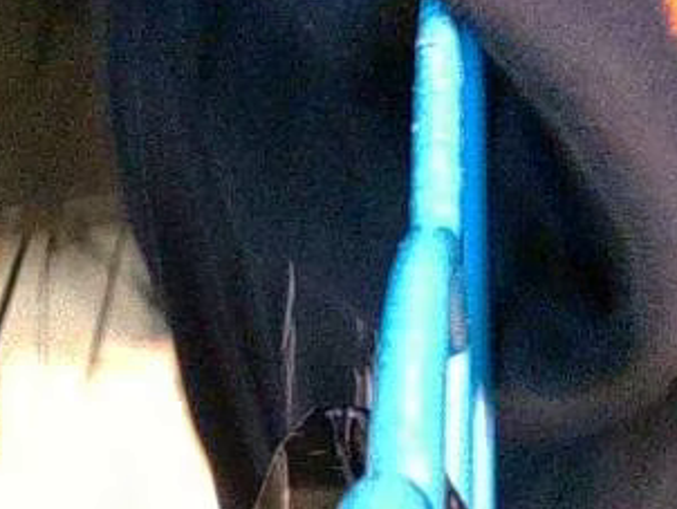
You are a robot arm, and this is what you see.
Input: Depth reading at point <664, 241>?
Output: The depth is 111 mm.
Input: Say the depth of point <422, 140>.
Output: Roughly 98 mm from the viewpoint.
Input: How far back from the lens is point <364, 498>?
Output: About 67 mm.
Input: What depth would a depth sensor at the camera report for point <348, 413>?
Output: Somewhere near 84 mm.
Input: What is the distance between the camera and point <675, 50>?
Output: About 131 mm from the camera.
